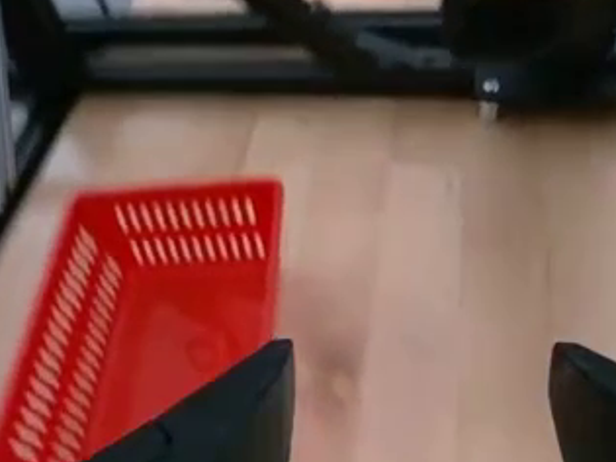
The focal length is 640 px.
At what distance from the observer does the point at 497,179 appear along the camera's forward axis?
37.9cm

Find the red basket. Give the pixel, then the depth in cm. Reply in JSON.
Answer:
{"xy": [137, 322], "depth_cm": 35.6}

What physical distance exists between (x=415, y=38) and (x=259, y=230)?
19.4 centimetres

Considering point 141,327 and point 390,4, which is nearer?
point 141,327

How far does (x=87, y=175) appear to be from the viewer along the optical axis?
17.16 inches

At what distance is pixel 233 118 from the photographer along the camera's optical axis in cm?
44.8

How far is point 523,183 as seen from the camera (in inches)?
14.72

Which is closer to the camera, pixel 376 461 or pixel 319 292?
pixel 376 461

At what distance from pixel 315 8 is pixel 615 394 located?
36.2 cm

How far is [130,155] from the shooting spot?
1.448 feet

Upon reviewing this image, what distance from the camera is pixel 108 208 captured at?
1.133ft

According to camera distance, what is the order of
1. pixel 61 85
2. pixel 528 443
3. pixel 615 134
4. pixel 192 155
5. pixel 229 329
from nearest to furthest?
1. pixel 528 443
2. pixel 229 329
3. pixel 615 134
4. pixel 192 155
5. pixel 61 85

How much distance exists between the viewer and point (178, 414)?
77 millimetres

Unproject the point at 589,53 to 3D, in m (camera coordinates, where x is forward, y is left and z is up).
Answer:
(0.389, -0.177, 0.111)

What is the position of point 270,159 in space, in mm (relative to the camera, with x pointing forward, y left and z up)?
(418, 23, 46)

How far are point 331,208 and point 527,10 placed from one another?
0.198 meters

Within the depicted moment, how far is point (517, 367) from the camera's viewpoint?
304 millimetres

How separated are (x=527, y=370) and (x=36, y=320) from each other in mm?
233
